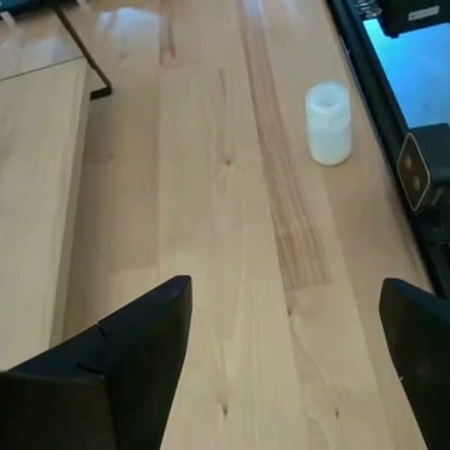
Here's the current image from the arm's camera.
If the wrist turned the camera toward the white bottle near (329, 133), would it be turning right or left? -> right
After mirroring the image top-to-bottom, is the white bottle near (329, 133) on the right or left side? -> right
